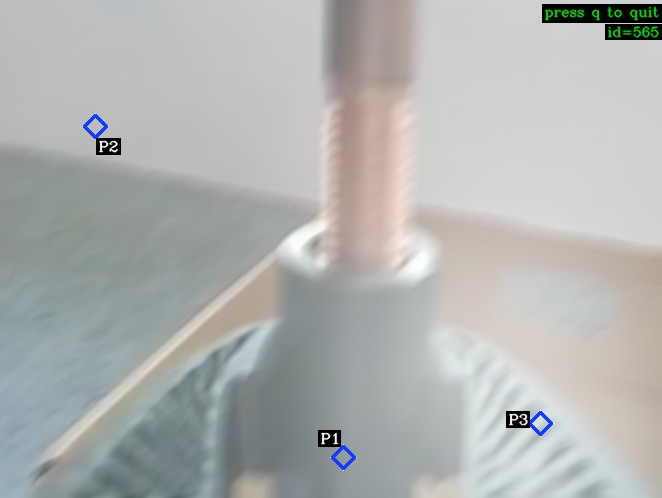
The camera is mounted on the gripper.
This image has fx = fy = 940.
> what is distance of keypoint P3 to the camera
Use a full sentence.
The distance between the lens and keypoint P3 is 10.4 cm.
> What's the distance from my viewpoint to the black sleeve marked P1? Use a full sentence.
From the lens, the black sleeve marked P1 is about 11.4 cm away.
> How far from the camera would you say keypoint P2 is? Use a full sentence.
From where the picture was taken, keypoint P2 is about 62.3 cm away.
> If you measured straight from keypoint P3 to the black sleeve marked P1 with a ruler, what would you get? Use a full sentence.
The 3D distance between keypoint P3 and the black sleeve marked P1 comes to 2.4 cm.
